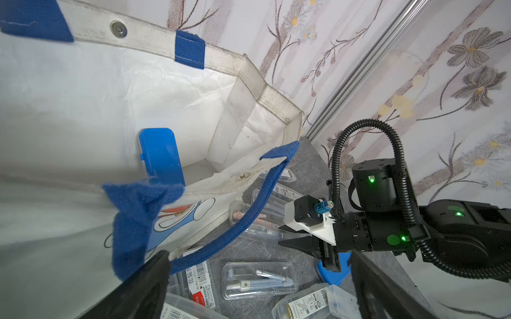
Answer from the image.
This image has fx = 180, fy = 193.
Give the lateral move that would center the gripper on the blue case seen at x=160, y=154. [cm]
left by 14.8
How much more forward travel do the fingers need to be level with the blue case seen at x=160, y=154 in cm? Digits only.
17.7
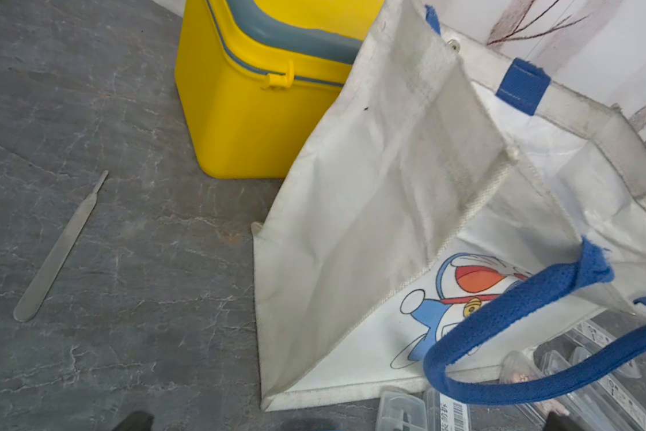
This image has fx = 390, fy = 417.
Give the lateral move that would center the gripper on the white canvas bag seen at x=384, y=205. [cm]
right by 2.0
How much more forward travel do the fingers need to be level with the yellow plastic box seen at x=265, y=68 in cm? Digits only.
23.1
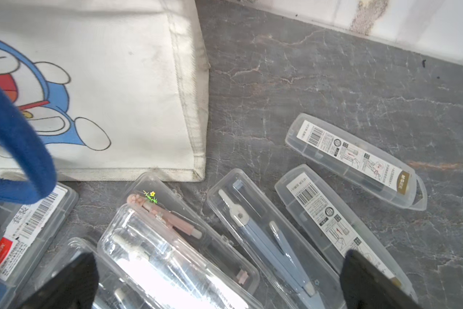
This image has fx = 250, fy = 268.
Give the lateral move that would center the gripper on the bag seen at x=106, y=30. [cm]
left by 6.0
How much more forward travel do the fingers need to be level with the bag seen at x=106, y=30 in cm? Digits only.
7.8
